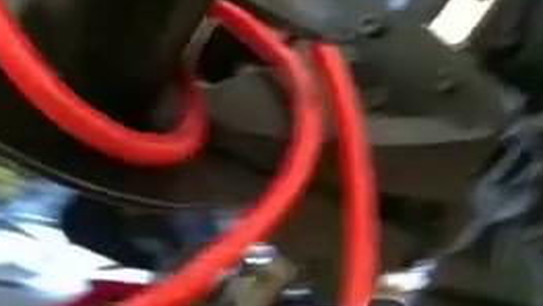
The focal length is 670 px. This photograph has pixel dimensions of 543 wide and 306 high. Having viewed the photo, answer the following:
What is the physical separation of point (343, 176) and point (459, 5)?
66 mm

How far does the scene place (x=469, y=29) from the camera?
18.5 cm

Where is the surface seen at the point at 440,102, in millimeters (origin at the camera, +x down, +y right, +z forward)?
(-12, 41, 170)

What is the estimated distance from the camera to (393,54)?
0.176 metres

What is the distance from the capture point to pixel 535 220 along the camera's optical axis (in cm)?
30.6

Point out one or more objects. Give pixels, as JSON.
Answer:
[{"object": "thin red wire", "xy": [38, 77]}]

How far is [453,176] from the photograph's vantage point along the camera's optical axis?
0.545 ft

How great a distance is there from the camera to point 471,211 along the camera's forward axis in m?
0.192

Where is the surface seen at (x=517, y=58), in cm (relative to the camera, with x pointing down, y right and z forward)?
(-3.5, 9.2, 26.2)

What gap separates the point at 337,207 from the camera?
15.1 cm

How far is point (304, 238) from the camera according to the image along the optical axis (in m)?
0.154

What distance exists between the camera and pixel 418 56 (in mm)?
175
